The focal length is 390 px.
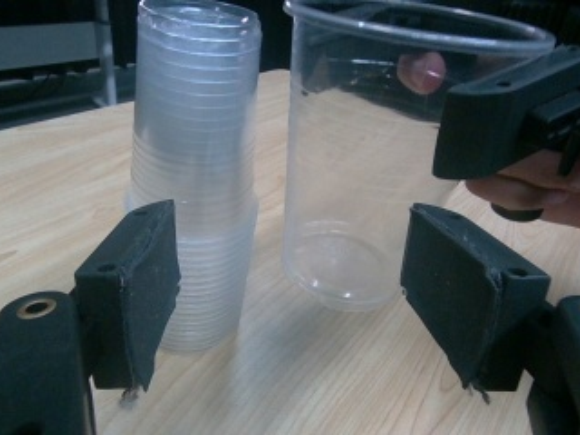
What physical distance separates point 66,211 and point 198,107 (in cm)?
22.7

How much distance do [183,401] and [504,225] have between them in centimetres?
36.7

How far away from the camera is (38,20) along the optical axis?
5.542 feet

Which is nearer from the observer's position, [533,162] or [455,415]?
[533,162]

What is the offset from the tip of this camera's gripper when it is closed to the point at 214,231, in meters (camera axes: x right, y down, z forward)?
(-0.036, -0.001, 0.074)

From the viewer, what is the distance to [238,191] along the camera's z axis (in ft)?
0.607

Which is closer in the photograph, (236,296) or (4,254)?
(236,296)

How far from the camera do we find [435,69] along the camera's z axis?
3.70 inches

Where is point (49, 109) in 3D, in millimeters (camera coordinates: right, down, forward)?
(-1074, -484, 1666)

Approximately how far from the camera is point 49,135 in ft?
1.347

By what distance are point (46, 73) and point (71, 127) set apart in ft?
6.039

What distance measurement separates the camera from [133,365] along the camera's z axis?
7.5 centimetres

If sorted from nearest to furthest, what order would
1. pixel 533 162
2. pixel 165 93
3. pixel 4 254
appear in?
pixel 165 93 < pixel 533 162 < pixel 4 254

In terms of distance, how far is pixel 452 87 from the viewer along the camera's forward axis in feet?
0.298

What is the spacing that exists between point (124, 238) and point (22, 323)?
0.026m

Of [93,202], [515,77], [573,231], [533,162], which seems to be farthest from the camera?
[573,231]

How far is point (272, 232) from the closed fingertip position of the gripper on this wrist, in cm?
23.4

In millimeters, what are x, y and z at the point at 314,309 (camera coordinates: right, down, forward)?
(17, 66, 285)

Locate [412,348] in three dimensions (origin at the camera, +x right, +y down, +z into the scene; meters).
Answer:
(0.082, 0.089, 0.274)

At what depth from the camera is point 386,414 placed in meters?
0.232

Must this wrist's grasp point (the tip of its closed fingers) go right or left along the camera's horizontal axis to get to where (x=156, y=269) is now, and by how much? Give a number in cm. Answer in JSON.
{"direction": "left", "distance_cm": 3.0}

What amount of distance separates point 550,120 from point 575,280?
0.351 m

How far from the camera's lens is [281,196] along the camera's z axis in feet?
1.300

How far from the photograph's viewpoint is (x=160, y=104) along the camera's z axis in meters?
0.155

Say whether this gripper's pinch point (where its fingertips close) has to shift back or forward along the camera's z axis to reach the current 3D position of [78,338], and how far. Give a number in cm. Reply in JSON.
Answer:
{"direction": "back", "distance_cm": 5.2}

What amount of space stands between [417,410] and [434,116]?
199mm

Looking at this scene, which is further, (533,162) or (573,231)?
(573,231)
